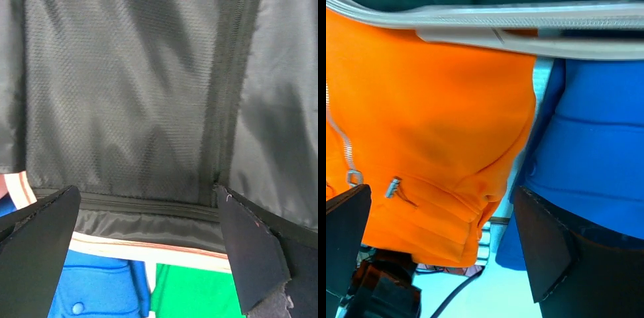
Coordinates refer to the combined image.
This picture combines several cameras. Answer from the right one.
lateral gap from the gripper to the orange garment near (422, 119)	Left by 19 mm
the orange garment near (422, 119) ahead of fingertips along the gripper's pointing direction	85 mm
